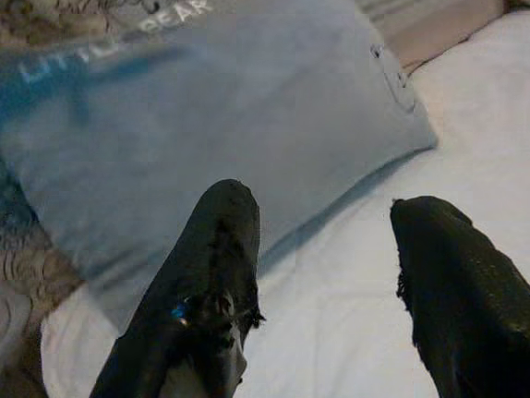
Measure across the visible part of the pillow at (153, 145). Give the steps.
Actual size ≈ 36.0 cm
Opposite edges: (33, 207), (375, 31)
Apparent size = √((375 - 33)² + (207 - 31)²) = 385 px
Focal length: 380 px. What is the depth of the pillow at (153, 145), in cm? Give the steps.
Distance from the camera = focal length × actual size / apparent size = 380 × 36.0 / 385 = 35.5 cm
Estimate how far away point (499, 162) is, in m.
0.450
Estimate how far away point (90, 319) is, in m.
0.331
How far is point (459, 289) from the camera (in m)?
0.065
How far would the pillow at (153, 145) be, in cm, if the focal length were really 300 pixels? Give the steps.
Distance from the camera = focal length × actual size / apparent size = 300 × 36.0 / 385 = 28.1 cm
